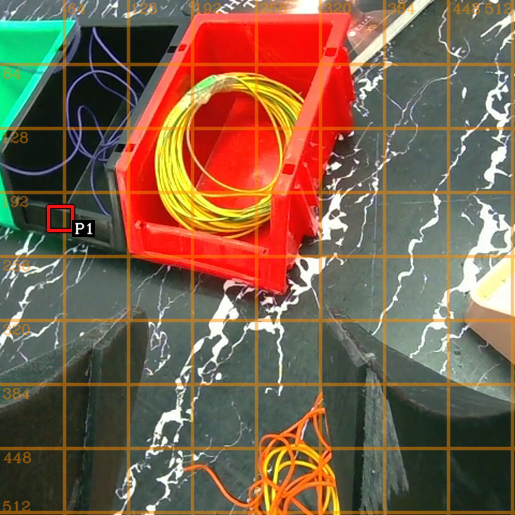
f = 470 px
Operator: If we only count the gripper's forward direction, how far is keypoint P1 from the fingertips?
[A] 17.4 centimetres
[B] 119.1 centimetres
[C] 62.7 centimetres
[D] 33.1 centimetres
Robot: A
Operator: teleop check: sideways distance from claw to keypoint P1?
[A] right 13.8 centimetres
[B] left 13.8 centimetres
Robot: B
